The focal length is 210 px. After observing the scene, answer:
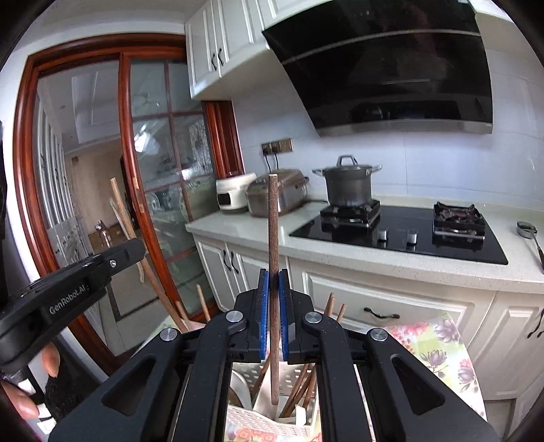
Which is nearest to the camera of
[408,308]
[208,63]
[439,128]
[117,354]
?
[408,308]

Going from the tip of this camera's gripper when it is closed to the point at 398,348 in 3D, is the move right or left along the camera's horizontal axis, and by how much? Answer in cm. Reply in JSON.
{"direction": "right", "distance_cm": 4.3}

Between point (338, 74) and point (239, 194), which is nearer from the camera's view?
point (338, 74)

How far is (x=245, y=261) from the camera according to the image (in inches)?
38.67

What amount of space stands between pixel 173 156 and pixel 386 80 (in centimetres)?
135.5

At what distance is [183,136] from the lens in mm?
1336

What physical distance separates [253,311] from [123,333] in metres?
2.100

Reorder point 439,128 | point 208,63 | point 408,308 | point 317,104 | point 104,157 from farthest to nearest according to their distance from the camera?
point 104,157 > point 208,63 > point 317,104 > point 439,128 > point 408,308

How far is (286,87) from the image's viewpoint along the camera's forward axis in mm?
1109

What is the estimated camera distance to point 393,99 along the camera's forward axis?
65.3 cm

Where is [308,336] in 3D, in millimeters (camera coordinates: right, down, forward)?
(13, 42, 70)

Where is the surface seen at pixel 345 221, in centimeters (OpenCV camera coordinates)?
(28.4, -1.1, 80.0)

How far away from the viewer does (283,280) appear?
107mm

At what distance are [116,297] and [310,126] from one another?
2.741 metres

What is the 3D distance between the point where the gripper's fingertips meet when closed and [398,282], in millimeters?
539

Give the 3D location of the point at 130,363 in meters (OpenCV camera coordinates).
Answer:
(-0.048, 0.047, 0.047)

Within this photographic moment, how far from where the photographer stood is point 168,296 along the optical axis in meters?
1.308

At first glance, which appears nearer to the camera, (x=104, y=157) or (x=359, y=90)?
(x=359, y=90)

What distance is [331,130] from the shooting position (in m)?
0.952

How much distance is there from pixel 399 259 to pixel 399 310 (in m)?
0.186

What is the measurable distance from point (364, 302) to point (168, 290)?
126.2 cm

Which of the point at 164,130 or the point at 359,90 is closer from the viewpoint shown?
the point at 359,90

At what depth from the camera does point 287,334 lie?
7.3cm

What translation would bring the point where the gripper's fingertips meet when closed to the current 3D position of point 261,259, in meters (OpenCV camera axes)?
(-0.053, 0.115, 0.765)

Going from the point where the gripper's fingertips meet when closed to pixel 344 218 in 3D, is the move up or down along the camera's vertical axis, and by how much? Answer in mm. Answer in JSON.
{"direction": "up", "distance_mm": 60}

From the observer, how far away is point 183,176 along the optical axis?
54.50 inches

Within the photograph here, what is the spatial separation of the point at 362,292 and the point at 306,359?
0.635m
